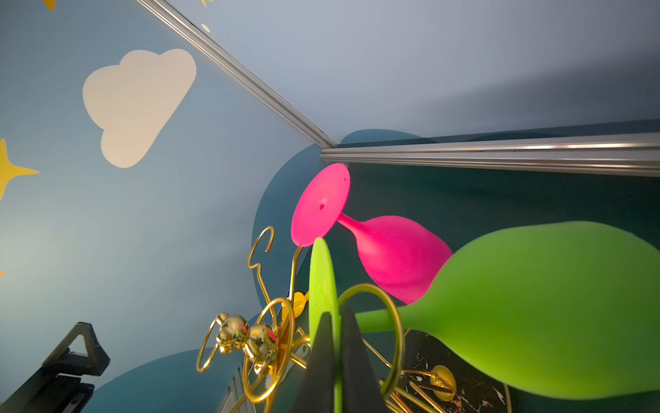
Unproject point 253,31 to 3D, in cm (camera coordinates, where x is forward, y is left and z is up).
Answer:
(46.7, 15.9, 29.7)

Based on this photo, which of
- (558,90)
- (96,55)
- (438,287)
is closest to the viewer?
(438,287)

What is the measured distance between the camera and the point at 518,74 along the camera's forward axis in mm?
280

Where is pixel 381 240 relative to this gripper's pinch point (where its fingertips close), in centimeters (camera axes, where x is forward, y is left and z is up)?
(13.5, -5.0, 0.4)

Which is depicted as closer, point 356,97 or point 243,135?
point 356,97

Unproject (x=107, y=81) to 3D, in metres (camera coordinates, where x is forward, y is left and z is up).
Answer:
(0.535, 0.522, 0.233)

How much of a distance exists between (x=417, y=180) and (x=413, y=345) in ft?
1.025

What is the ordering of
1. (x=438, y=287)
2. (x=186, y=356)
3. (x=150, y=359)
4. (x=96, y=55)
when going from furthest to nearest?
(x=186, y=356) > (x=150, y=359) > (x=96, y=55) > (x=438, y=287)

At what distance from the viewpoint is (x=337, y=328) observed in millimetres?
81

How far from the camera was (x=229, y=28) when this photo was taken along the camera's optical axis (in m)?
0.504

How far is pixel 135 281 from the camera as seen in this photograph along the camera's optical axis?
0.602 m

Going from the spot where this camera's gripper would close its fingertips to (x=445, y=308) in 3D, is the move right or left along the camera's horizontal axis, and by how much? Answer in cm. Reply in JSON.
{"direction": "right", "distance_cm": 5.6}

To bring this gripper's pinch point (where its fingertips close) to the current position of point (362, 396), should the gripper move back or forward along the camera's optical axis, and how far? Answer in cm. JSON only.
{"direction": "back", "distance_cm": 3.8}

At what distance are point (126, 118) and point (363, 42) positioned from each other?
1.918ft

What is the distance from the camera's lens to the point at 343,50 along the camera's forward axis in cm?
38.7

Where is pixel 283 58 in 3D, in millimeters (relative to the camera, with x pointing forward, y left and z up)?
(500, 106, 263)

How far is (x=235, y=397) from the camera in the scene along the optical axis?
0.702 metres

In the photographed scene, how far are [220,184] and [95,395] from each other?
58.0cm

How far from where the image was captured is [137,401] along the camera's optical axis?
63.5cm

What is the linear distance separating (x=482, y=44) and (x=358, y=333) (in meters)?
0.325

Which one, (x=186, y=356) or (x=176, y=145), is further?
(x=186, y=356)

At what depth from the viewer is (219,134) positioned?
0.662m

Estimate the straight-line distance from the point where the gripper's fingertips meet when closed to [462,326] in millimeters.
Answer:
64

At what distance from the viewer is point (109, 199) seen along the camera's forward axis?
0.560 m

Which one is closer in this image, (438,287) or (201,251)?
(438,287)

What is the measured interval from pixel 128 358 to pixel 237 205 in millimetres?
459

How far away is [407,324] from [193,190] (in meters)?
0.684
